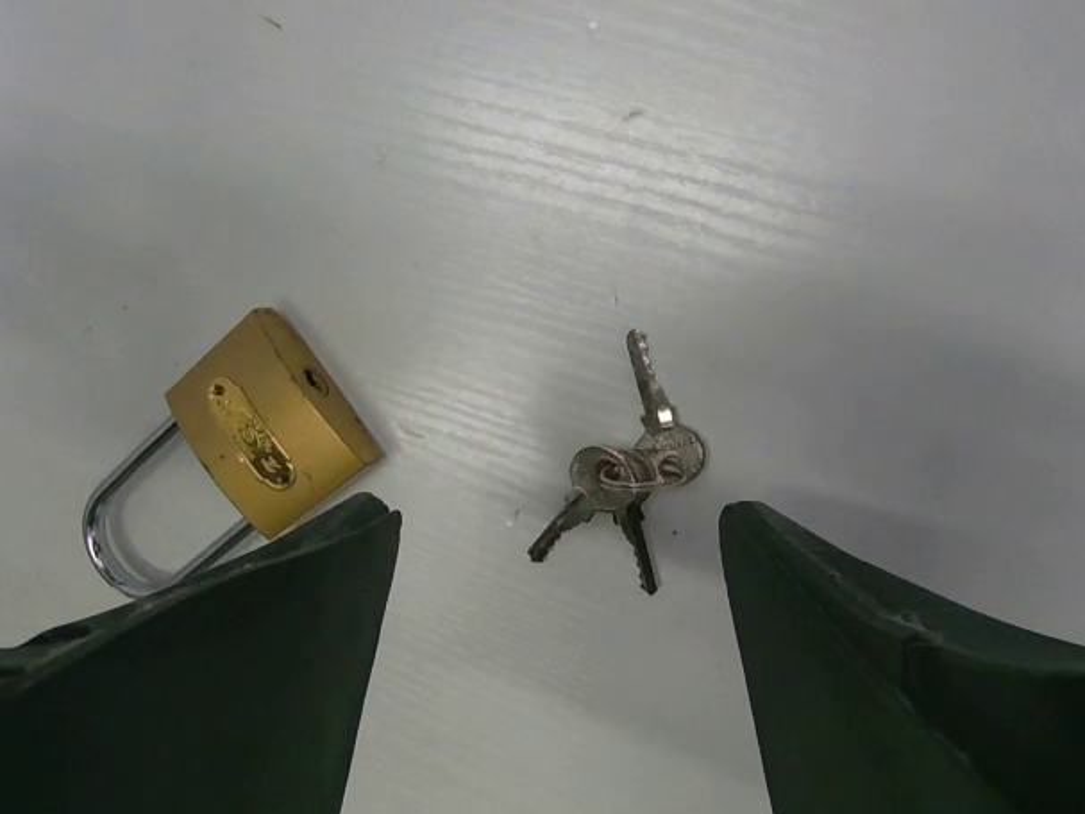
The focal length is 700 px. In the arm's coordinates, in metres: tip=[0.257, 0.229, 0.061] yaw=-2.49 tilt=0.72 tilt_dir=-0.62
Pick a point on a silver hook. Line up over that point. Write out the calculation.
Silver hook: at (109, 564)
Where the gripper would land: (601, 460)
Error right in the picture ≈ -0.175 m
Error up in the picture ≈ -0.050 m
Picture right, in the arm's axes = (cos(yaw), sin(yaw)) = (cos(-2.49), sin(-2.49)) = (-0.795, -0.606)
Picture up, in the arm's axes = (-sin(yaw), cos(yaw)) = (0.606, -0.795)
Move = error right * picture right + error up * picture up = -0.175 * (-0.795, -0.606) + (-0.050) * (0.606, -0.795) = (0.109, 0.146) m
Goal = tip + move = (0.257, 0.229) + (0.109, 0.146) = (0.366, 0.375) m
Length of the move = sqrt(0.109^2 + 0.146^2) = 0.182 m
Lined up to begin with (within 0.02 m)? 0.182 >= 0.02, so no
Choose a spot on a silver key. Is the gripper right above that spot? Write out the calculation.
Silver key: at (672, 446)
Where the gripper would land: (601, 460)
Error right in the picture ≈ 0.019 m
Error up in the picture ≈ 0.004 m
Picture right, in the arm's axes = (cos(yaw), sin(yaw)) = (cos(-2.49), sin(-2.49)) = (-0.795, -0.606)
Picture up, in the arm's axes = (-sin(yaw), cos(yaw)) = (0.606, -0.795)
Move = error right * picture right + error up * picture up = 0.019 * (-0.795, -0.606) + 0.004 * (0.606, -0.795) = (-0.013, -0.015) m
Goal = tip + move = (0.257, 0.229) + (-0.013, -0.015) = (0.244, 0.214) m
Length of the move = sqrt((-0.013)^2 + (-0.015)^2) = 0.01985 m
Lined up (within 0.02 m)? 0.01985 < 0.02, so yes
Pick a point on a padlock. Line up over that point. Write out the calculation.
Padlock: at (276, 433)
Where the gripper would land: (601, 460)
Error right in the picture ≈ -0.094 m
Error up in the picture ≈ 0.004 m
Picture right, in the arm's axes = (cos(yaw), sin(yaw)) = (cos(-2.49), sin(-2.49)) = (-0.795, -0.606)
Picture up, in the arm's axes = (-sin(yaw), cos(yaw)) = (0.606, -0.795)
Move = error right * picture right + error up * picture up = -0.094 * (-0.795, -0.606) + 0.004 * (0.606, -0.795) = (0.077, 0.054) m
Goal = tip + move = (0.257, 0.229) + (0.077, 0.054) = (0.334, 0.283) m
Length of the move = sqrt(0.077^2 + 0.054^2) = 0.094 m
Lined up to begin with (within 0.02 m)? 0.094 >= 0.02, so no
